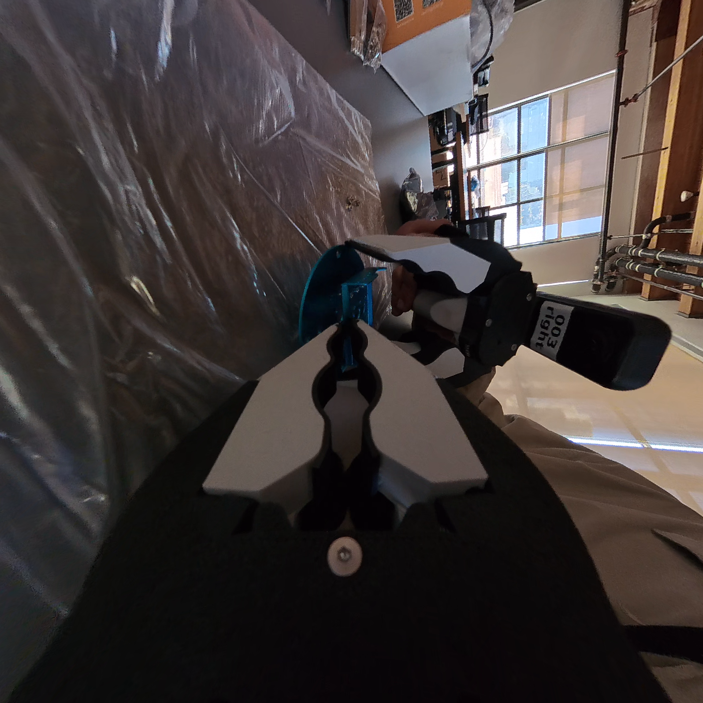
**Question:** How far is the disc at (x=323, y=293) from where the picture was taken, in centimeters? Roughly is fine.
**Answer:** Approx. 15 centimeters.

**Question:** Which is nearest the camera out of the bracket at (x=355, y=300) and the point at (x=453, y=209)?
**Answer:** The bracket at (x=355, y=300).

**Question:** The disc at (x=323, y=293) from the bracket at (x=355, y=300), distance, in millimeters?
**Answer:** Approx. 18 millimeters.

